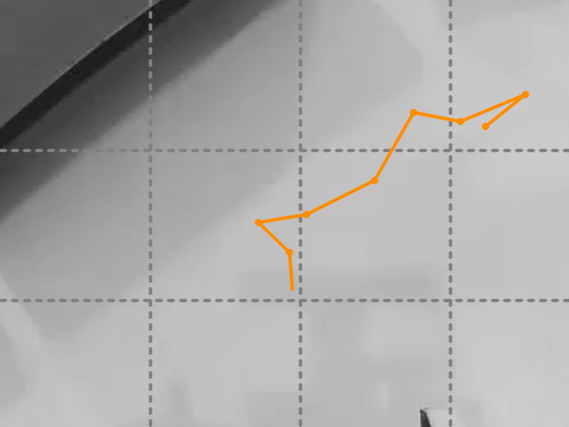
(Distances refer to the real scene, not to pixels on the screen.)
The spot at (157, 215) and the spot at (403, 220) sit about 11 centimetres from each other.
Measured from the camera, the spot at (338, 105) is 26 centimetres away.
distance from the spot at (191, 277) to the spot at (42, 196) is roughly 9 centimetres
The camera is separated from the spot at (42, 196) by 27 centimetres.
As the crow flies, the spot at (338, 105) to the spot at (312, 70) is 2 centimetres.
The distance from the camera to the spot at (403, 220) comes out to 25 centimetres.
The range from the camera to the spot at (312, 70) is 26 centimetres.
